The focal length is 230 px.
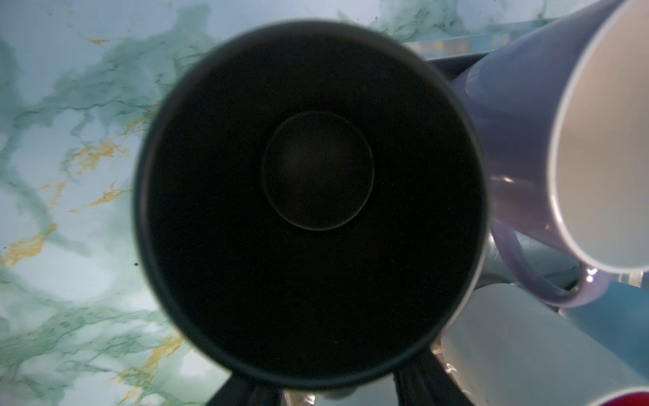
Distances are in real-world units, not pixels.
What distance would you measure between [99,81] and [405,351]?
0.620 feet

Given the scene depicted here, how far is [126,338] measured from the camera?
0.155m

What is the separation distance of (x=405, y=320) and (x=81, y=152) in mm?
188

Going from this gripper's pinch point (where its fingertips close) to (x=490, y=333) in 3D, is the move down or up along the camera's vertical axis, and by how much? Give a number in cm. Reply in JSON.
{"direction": "down", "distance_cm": 3.6}

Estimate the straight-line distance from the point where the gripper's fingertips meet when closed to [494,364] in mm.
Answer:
113

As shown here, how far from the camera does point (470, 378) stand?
0.143 metres

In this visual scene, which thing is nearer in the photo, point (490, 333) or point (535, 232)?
point (535, 232)

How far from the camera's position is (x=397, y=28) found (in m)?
0.140

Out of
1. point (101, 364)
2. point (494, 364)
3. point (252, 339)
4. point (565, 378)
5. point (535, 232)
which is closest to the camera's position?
point (252, 339)

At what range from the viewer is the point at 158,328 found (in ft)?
0.514

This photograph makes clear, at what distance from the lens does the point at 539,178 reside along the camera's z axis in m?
0.076

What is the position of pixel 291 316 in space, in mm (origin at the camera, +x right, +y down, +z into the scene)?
(-14, 39, 75)

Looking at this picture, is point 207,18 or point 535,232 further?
point 207,18

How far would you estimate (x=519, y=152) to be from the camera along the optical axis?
0.269 ft

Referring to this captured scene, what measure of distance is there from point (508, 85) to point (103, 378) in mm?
288

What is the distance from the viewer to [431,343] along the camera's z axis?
0.062 meters

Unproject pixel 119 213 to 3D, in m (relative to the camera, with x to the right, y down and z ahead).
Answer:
(-0.132, 0.013, 0.139)

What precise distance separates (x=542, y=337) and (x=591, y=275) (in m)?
0.053

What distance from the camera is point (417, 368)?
6.4 centimetres

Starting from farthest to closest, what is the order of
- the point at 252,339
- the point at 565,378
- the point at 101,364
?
the point at 101,364 → the point at 565,378 → the point at 252,339

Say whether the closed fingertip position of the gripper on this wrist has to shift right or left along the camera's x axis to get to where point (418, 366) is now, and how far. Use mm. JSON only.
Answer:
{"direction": "right", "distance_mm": 24}

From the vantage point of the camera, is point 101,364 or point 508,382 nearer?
point 508,382

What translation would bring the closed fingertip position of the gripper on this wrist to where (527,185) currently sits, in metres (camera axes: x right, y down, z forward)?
(0.069, -0.052, -0.014)

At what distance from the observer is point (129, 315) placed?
152mm

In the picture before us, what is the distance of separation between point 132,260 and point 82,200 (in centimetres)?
4.3

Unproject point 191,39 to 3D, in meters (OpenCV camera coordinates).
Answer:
(-0.079, -0.078, 0.125)

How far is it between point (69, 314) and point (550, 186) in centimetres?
26.2
